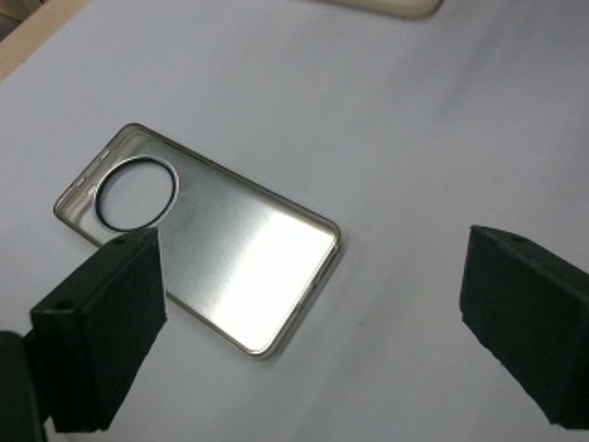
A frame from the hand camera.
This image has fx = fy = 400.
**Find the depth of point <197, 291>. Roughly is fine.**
Approx. 8 in.

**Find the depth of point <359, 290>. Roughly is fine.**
Approx. 8 in.

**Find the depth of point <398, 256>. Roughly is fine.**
Approx. 8 in.

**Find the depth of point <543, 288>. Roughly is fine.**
Approx. 3 in.

